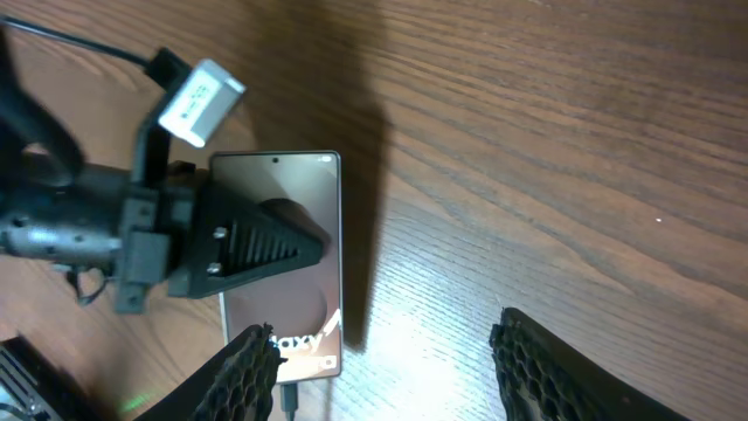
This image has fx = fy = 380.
I need to move sideways to line up with the phone near x=289, y=180, and the move is 4.9 cm left.
Along where the gripper points, the separation between its tips and the phone near x=289, y=180 is 14.1 cm.
